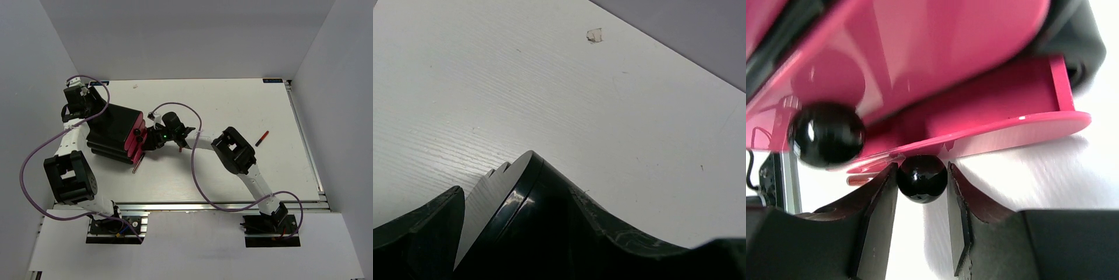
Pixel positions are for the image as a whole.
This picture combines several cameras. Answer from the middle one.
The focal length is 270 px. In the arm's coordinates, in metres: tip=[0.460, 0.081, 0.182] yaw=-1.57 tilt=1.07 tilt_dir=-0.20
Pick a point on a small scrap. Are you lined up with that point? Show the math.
Small scrap: at (594, 35)
Going straight down, the gripper lands at: (514, 193)
Gap right in the picture ≈ 0.173 m
Gap up in the picture ≈ 0.237 m
Picture right, in the arm's axes = (cos(yaw), sin(yaw)) = (cos(-1.57), sin(-1.57)) = (0.001, -1.000)
Picture up, in the arm's axes = (-sin(yaw), cos(yaw)) = (1.000, 0.001)
Move = gap right * picture right + gap up * picture up = 0.173 * (0.001, -1.000) + 0.237 * (1.000, 0.001) = (0.237, -0.173) m
Goal = tip + move = (0.460, 0.081) + (0.237, -0.173) = (0.697, -0.092) m
Length of the move = sqrt(0.237^2 + (-0.173)^2) = 0.293 m
Lined up (within 0.02 m)? 0.293 >= 0.02, so no
